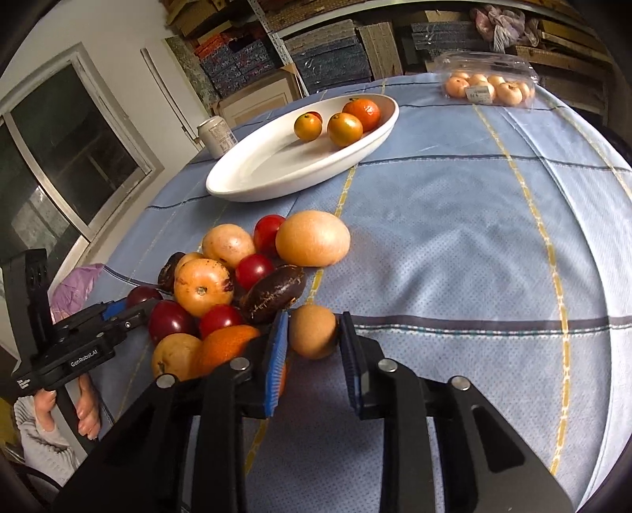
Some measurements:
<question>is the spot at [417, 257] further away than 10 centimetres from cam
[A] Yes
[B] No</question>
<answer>[A]</answer>
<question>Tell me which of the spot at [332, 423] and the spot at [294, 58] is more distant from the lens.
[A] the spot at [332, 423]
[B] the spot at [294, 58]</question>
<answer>[B]</answer>
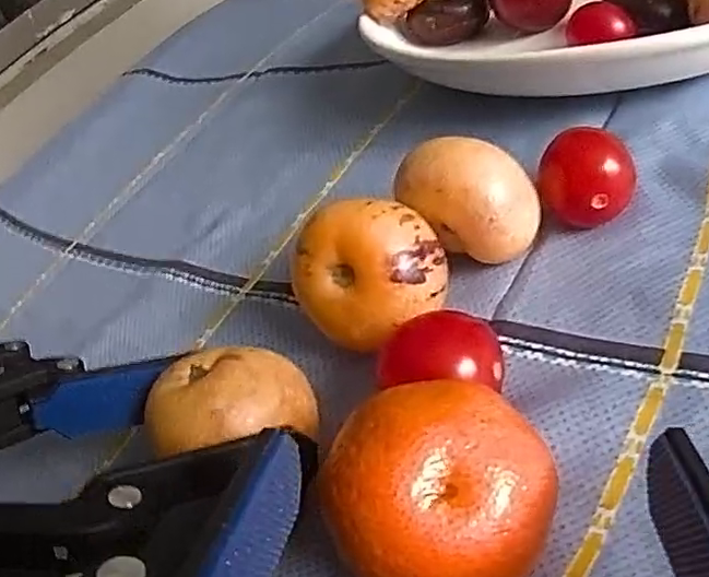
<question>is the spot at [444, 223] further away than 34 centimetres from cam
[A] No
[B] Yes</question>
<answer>[A]</answer>
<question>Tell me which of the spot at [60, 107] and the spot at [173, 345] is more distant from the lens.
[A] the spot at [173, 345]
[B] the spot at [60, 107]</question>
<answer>[B]</answer>
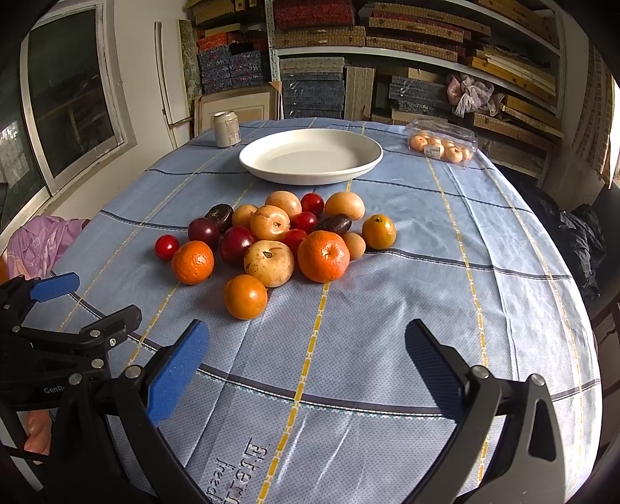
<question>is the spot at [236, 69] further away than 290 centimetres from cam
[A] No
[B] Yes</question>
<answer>[A]</answer>
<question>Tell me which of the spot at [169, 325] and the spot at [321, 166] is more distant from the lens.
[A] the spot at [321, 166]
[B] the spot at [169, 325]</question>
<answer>[A]</answer>
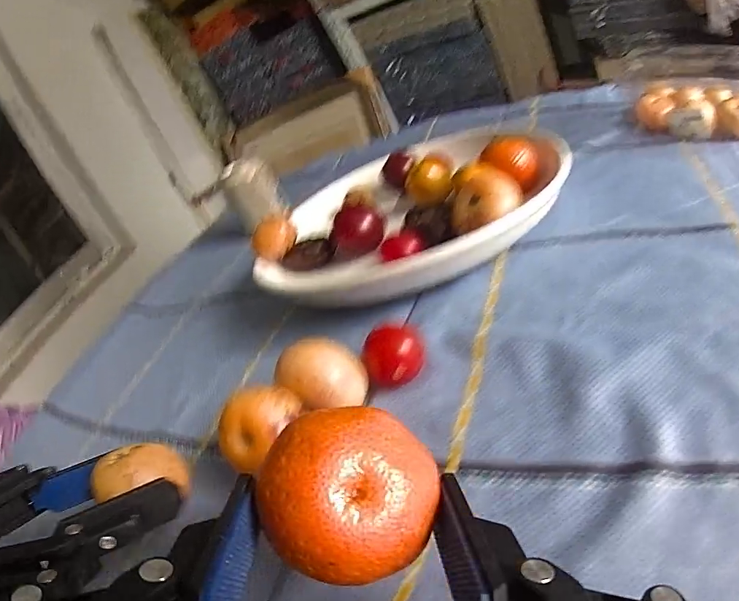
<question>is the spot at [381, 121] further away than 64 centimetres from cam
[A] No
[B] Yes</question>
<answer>[B]</answer>
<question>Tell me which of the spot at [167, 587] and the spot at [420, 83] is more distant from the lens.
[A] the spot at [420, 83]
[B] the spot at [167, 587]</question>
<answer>[A]</answer>
